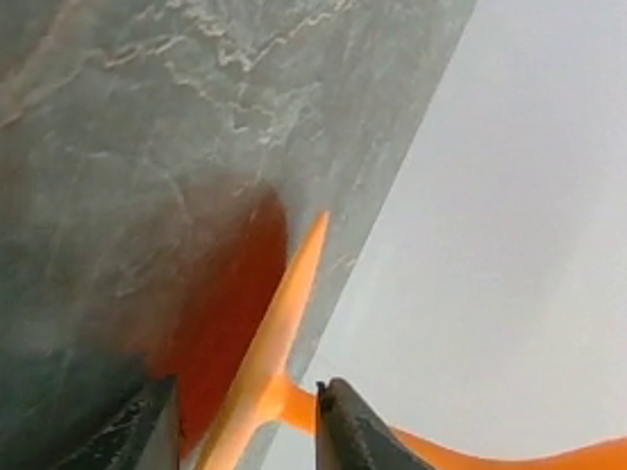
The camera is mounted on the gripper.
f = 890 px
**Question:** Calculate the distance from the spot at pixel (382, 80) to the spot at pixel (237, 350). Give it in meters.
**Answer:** Straight line: 0.070 m.

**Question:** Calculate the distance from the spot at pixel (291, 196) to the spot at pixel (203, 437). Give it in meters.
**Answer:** Straight line: 0.052 m.

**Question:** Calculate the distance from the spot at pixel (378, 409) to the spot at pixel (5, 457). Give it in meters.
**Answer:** Straight line: 0.236 m.

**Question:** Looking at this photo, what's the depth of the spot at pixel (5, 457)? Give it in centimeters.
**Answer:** The camera is 10.3 cm from the spot at pixel (5, 457).

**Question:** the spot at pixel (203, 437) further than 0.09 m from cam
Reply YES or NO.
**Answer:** YES.

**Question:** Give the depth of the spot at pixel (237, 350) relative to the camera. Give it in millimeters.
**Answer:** I'd say 189 mm.

